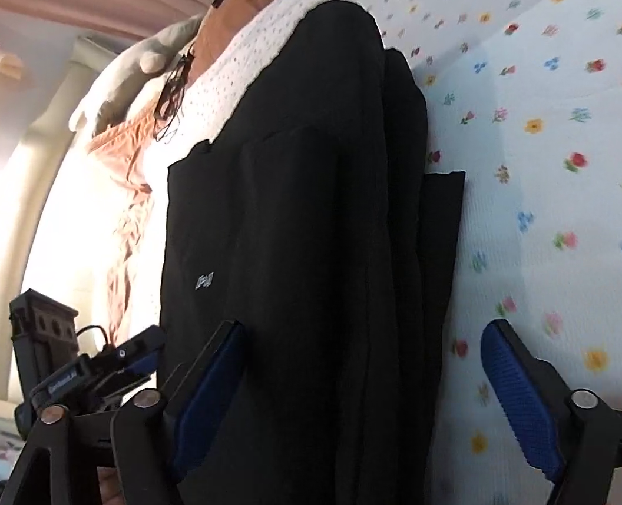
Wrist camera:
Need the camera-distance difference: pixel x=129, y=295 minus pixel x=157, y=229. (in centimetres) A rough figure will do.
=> 19 centimetres
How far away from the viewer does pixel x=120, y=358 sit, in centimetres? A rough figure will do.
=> 25 centimetres
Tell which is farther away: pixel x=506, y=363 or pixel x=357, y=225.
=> Pixel x=357, y=225
